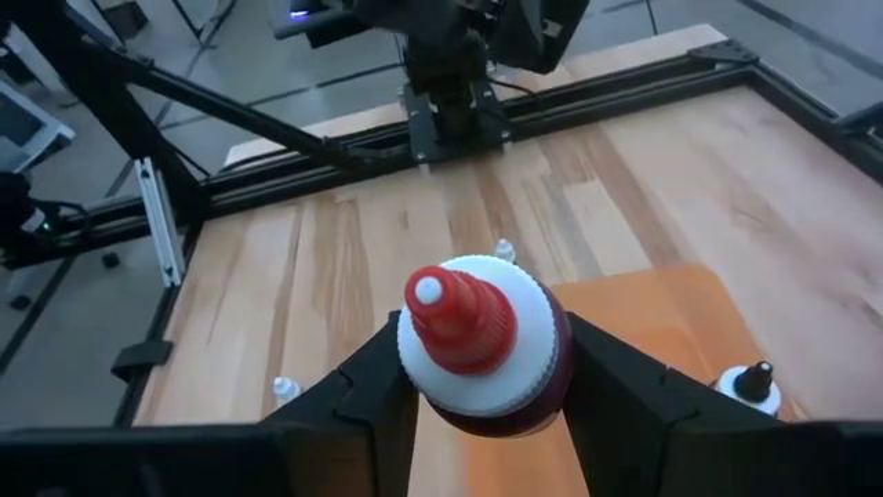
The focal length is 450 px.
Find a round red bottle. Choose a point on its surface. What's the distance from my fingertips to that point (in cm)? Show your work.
Where the fingertips would meet: pixel (486, 328), depth ~ 10.9 cm
Round red bottle: pixel (480, 347), depth ~ 7.7 cm
Forward = object depth - fingertip depth = 7.7 - 10.9 = -3.2 cm
Right of the fingertips ~ -0.4 cm
Down from the fingertips ~ -0.2 cm
Total distance = sqrt(forward**2 + right**2 + down**2) = sqrt((-3.2)**2 + (-0.4)**2 + (-0.2)**2) = 3.2 cm
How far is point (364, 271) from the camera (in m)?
0.471
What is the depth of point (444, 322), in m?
0.071
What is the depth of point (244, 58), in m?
3.388
